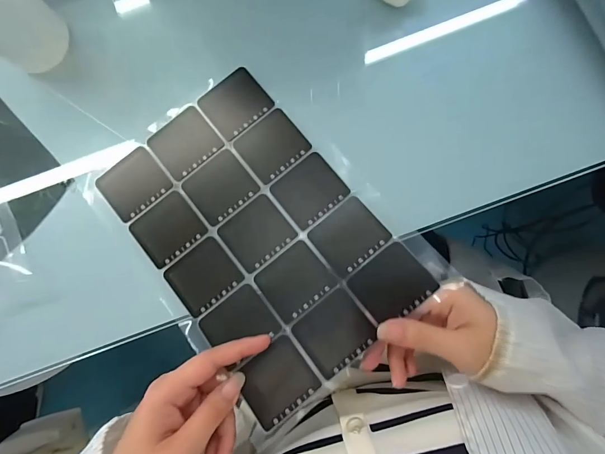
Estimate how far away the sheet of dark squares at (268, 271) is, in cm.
28.8
